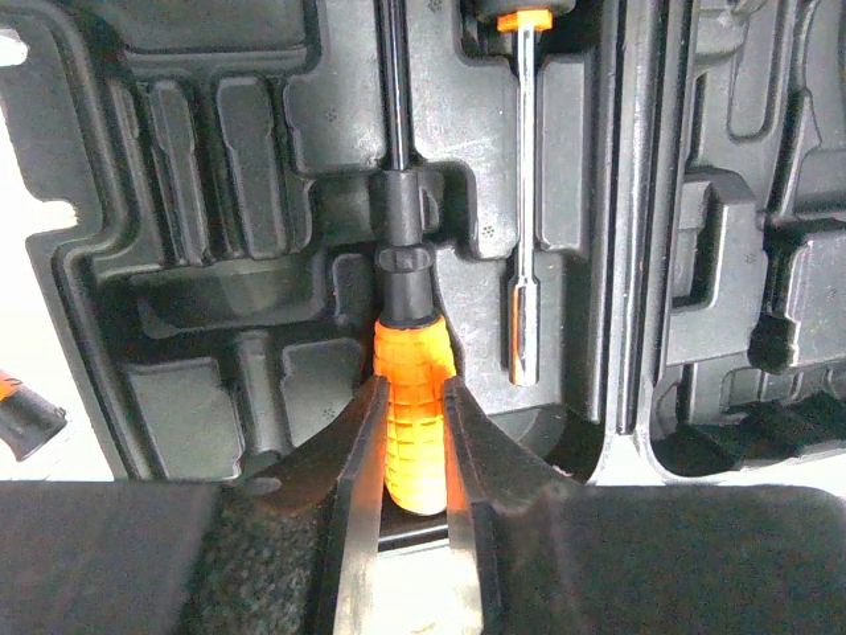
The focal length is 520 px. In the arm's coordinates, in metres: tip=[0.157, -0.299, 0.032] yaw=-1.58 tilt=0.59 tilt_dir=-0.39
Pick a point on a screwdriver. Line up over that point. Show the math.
Screwdriver: pixel (413, 349)
Where the gripper would land: (413, 388)
Error right in the image ≈ -0.002 m
Error up in the image ≈ 0.016 m
Image right, in the arm's axes = (cos(yaw), sin(yaw)) = (cos(-1.58), sin(-1.58)) = (-0.009, -1.000)
Image up, in the arm's axes = (-sin(yaw), cos(yaw)) = (1.000, -0.009)
Move = error right × image right + error up × image up = -0.002 × (-0.009, -1.000) + 0.016 × (1.000, -0.009) = (0.016, 0.002) m
Goal = tip + move = (0.157, -0.299) + (0.016, 0.002) = (0.173, -0.297) m
Length of the move = √(0.016² + 0.002²) = 0.016 m
Lined up to begin with (within 0.02 m)? 0.016 < 0.02, so yes
